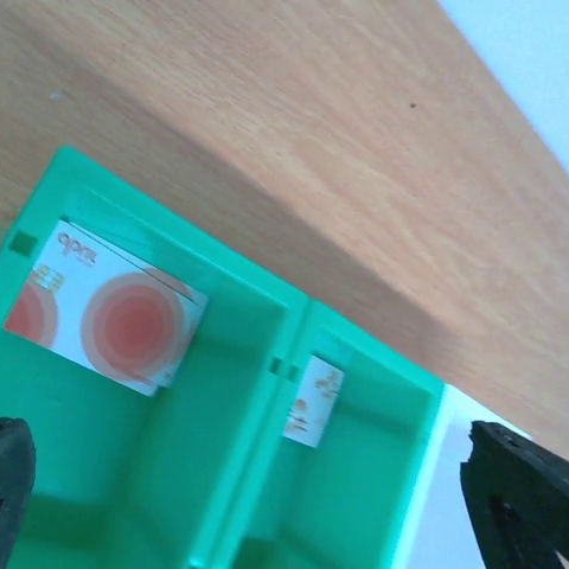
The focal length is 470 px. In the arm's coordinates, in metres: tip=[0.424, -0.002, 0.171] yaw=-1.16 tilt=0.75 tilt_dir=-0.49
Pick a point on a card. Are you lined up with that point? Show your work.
Card: at (94, 302)
Spot straight below the gripper: (59, 347)
Gap right in the image ≈ 0.015 m
Gap up in the image ≈ 0.021 m
Image right, in the arm's axes = (cos(yaw), sin(yaw)) = (cos(-1.16), sin(-1.16)) = (0.399, -0.917)
Image up, in the arm's axes = (-sin(yaw), cos(yaw)) = (0.917, 0.399)
Move = gap right × image right + gap up × image up = 0.015 × (0.399, -0.917) + 0.021 × (0.917, 0.399) = (0.025, -0.005) m
Target = tip + move = (0.424, -0.002) + (0.025, -0.005) = (0.449, -0.007) m
Length of the move = √(0.025² + (-0.005)²) = 0.025 m
Lined up (within 0.02 m)? 0.025 ≥ 0.02, so no
